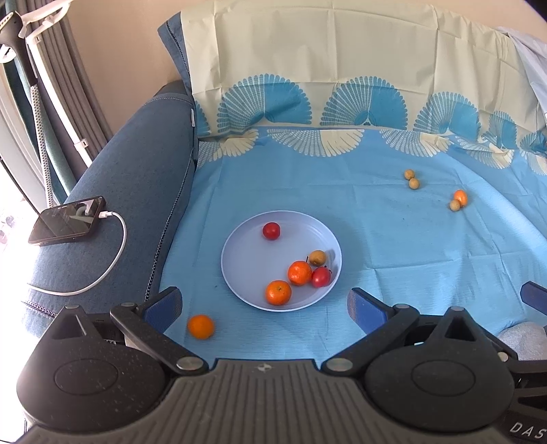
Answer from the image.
With the gripper at the image centre, which of its sides is more likely to bump the blue cloth at pixel 409,250, left or right? Answer: right
Scanning this image right to left, as in Arabic, would you reach the blue cloth at pixel 409,250 after or before the centre? Answer: before
